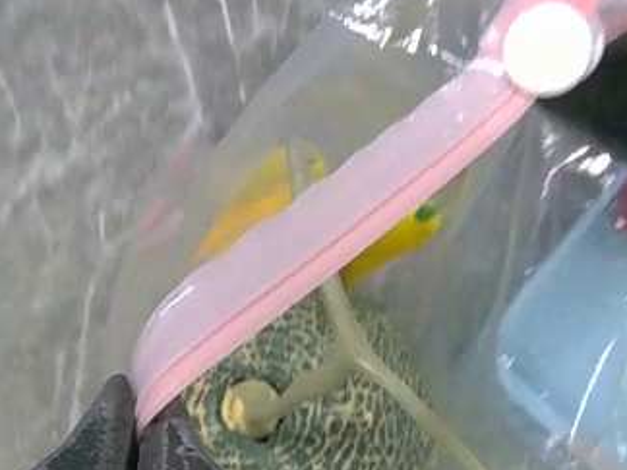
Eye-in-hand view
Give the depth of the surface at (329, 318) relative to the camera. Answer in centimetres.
42.5 centimetres or so.
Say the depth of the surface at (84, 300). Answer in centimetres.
The camera is 51.6 centimetres from the surface at (84, 300).
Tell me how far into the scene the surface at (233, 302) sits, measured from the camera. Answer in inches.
Estimated at 5.2 inches.
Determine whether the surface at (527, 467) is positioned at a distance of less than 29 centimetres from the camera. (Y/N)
N.
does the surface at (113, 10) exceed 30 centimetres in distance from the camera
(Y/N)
Y.
